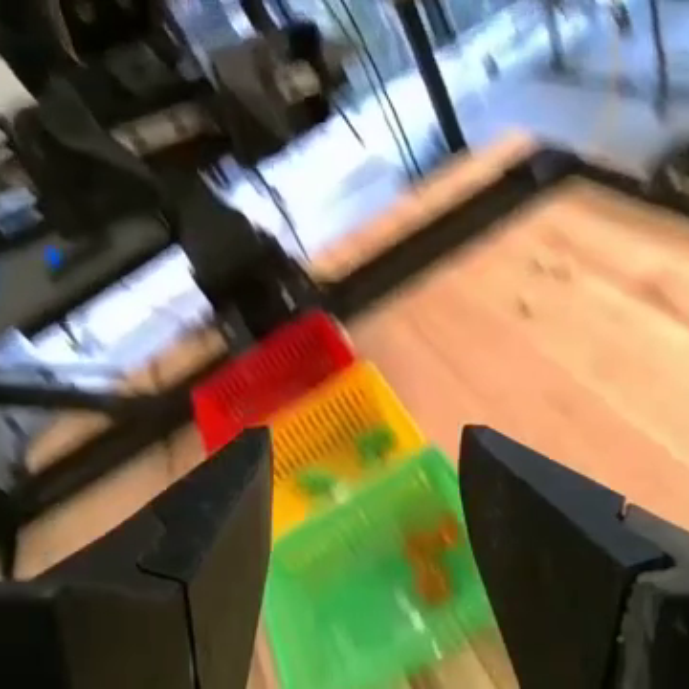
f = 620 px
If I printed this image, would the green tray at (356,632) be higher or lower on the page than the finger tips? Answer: lower
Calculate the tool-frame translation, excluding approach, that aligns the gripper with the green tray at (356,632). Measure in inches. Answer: 0.6 right, then 10.6 down
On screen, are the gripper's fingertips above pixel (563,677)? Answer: yes
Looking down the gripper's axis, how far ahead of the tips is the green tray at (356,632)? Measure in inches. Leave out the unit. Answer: 8.7
